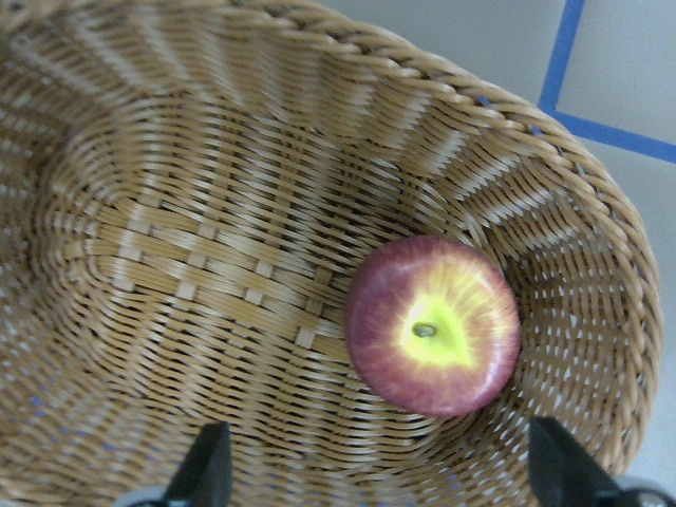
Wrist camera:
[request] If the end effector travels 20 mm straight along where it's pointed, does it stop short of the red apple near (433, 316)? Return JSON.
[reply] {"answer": true}
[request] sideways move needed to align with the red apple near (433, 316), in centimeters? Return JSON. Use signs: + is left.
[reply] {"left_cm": -2.5}
